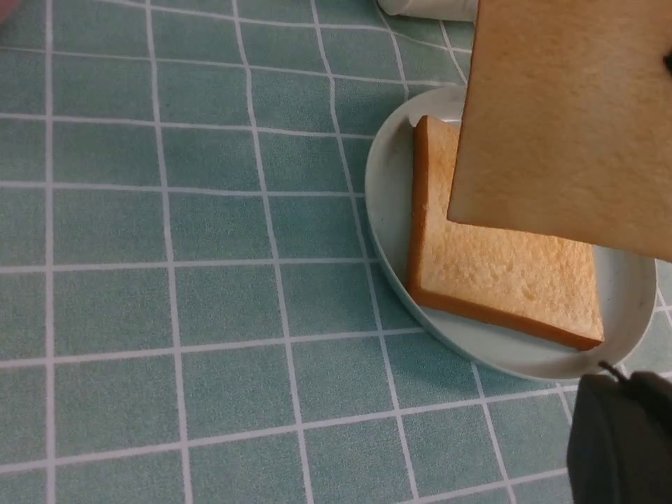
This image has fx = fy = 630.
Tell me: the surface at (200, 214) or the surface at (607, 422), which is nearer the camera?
The surface at (607, 422).
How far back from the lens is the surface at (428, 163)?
34.8 cm.
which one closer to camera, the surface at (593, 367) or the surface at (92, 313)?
The surface at (92, 313).
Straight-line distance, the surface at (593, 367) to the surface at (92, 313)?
24.8 cm.
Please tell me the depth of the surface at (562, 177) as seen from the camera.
26.0 cm.
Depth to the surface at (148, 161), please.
30.8 cm.
